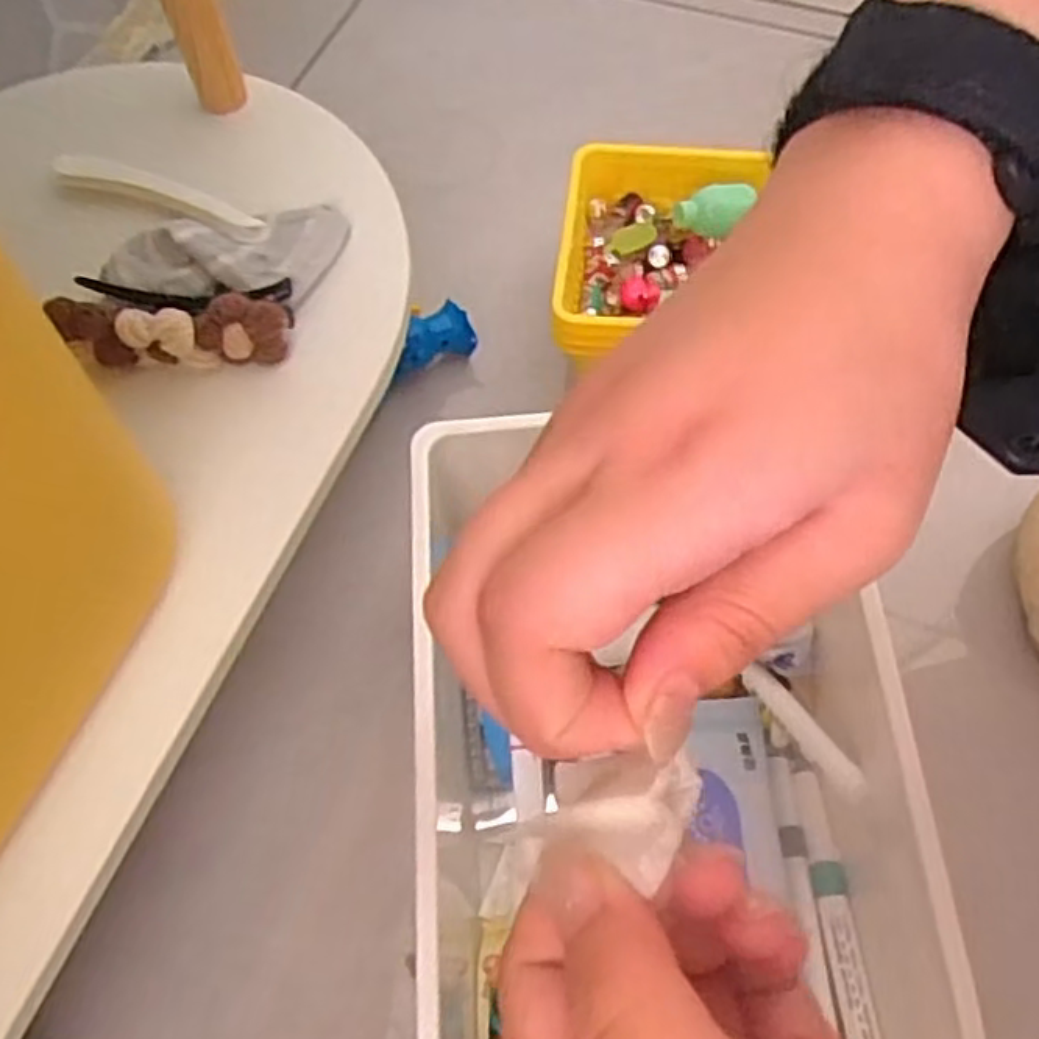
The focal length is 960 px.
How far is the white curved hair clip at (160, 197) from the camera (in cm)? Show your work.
Edges: (53, 162), (266, 229)
Actual span ~ 10.3 cm
Apparent span = sqrt((266 - 53)**2 + (229 - 162)**2) = 223 px
Distance from the camera = focal length * actual span / apparent span = 960 * 10.3 / 223 = 44.3 cm
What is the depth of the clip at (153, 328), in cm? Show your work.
Edges: (48, 319), (294, 322)
Actual span ~ 10.1 cm
Apparent span = sqrt((294 - 48)**2 + (322 - 319)**2) = 246 px
Distance from the camera = focal length * actual span / apparent span = 960 * 10.1 / 246 = 39.4 cm
